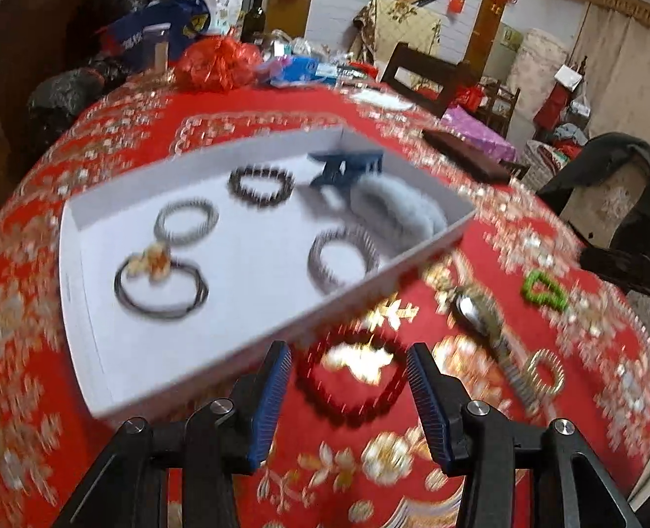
Depth difference? the surface at [530, 106] vs. the surface at [563, 415]. Measure in mm.
Answer:
about 2417 millimeters
Depth difference? the surface at [529, 133] vs. the surface at [436, 407]. Measure in mm.
Answer:
about 2654 millimeters
Depth difference? the surface at [389, 19] vs. the surface at [383, 244]. Measure in mm.
Answer:
about 1841 millimeters
In this picture, how far from the camera is the surface at [446, 78]? Measure in mm.
Answer:
about 715 millimeters
Measure how far the surface at [563, 415] and the surface at [436, 407] are from each other. Measure in mm.
Answer:
about 180 millimeters
